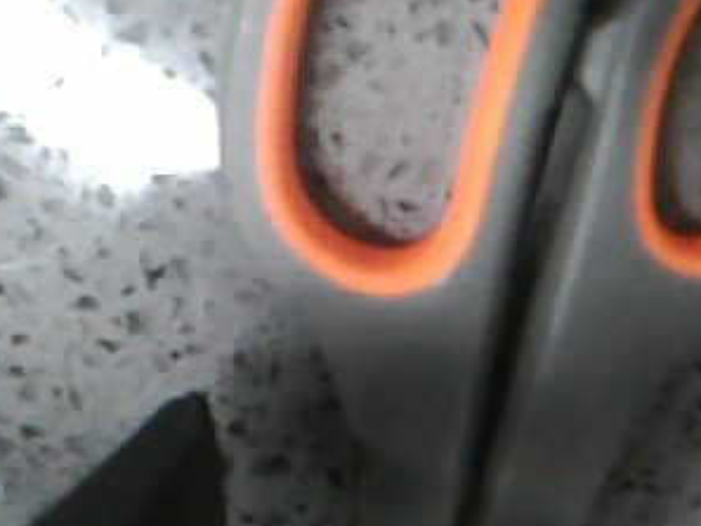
In the real scene, the point at <123, 43> and the point at <404, 57> are separated by 1.2 inches, point to point.
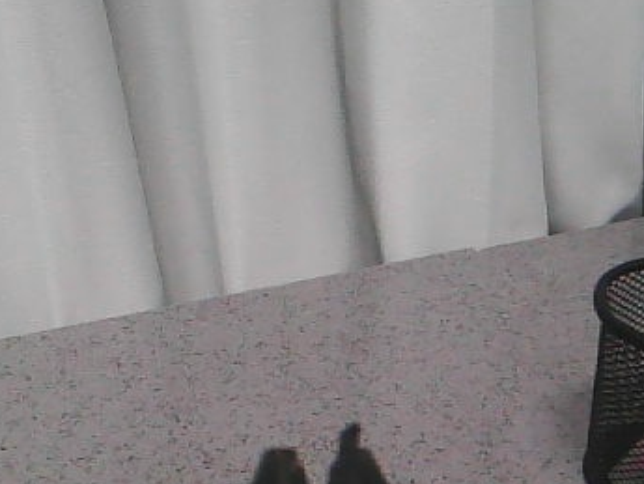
In the real scene, the point at <379, 58> and the point at <497, 197> are separated by 5.3 inches, point to point.
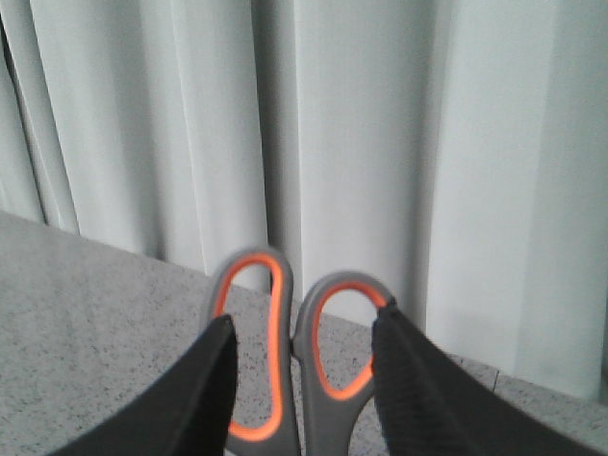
In the real scene, the point at <215, 135> and the point at <255, 368> are separated by 7.9 inches, point to point.
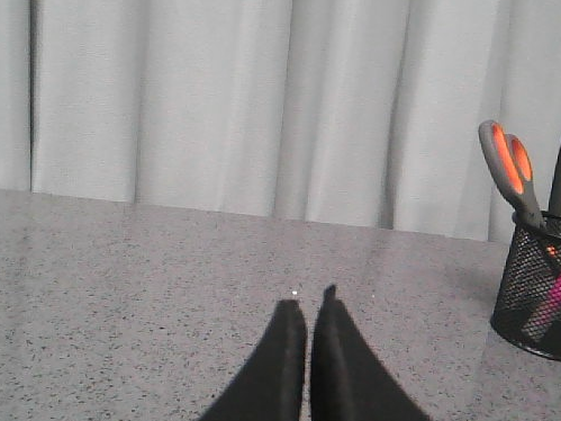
In the real scene, the point at <270, 311> and the point at <41, 280> are separated by 6.8 inches, point to point.
